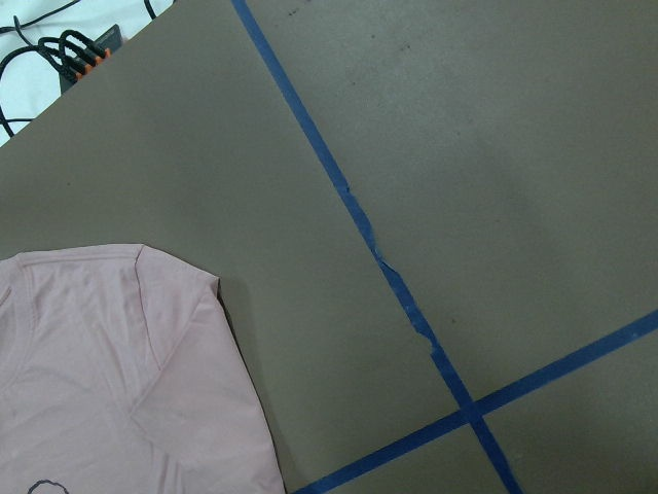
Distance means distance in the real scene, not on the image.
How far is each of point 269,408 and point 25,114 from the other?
19.14 inches

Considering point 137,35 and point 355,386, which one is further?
point 137,35

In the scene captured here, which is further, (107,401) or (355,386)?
(107,401)

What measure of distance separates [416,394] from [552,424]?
0.285 feet

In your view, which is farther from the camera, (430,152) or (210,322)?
(210,322)

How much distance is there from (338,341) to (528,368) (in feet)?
0.425

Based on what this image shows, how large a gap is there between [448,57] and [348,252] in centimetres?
15.8

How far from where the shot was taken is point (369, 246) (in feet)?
1.138

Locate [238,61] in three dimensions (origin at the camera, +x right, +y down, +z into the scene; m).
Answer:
(-0.076, -0.151, 0.390)

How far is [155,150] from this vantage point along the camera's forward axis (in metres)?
0.407

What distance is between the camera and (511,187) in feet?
1.055

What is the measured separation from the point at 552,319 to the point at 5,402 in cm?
46.6

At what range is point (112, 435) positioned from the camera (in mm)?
396

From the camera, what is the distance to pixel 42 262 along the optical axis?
431 mm

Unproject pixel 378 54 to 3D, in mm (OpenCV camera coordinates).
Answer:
(36, -143, 356)

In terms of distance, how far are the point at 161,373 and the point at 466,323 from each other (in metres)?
0.243

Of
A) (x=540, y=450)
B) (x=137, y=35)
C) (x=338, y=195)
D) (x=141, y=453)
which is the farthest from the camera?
(x=137, y=35)

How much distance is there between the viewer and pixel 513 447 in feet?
1.014

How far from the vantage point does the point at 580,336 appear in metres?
0.303

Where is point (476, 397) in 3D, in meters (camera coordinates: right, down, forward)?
(0.098, 0.102, 0.318)

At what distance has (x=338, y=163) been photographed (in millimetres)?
358

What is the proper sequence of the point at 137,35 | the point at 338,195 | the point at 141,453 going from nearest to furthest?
the point at 338,195 → the point at 141,453 → the point at 137,35

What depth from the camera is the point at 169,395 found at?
0.383m
